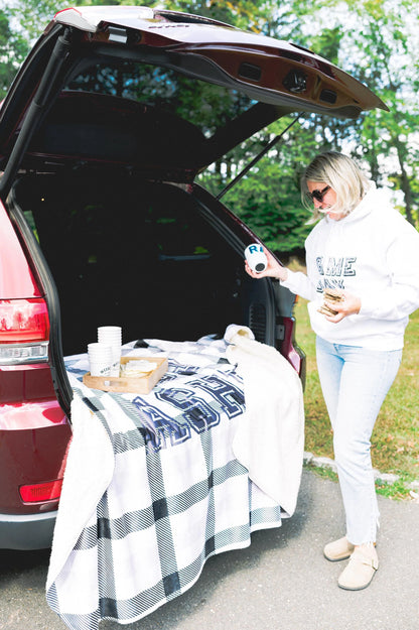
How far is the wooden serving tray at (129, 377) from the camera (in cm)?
258.6
